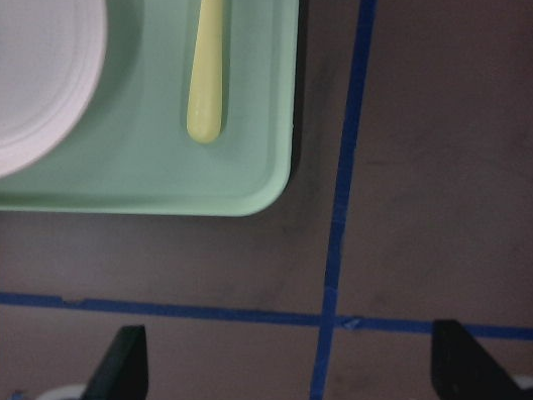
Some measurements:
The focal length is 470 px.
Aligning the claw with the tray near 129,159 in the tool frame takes 9.2 centimetres left and 4.6 centimetres up.
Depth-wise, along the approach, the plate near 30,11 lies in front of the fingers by 13.5 centimetres.
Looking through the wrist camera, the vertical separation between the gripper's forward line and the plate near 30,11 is 13.7 centimetres up.
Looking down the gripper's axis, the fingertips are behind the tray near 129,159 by 14.9 centimetres.
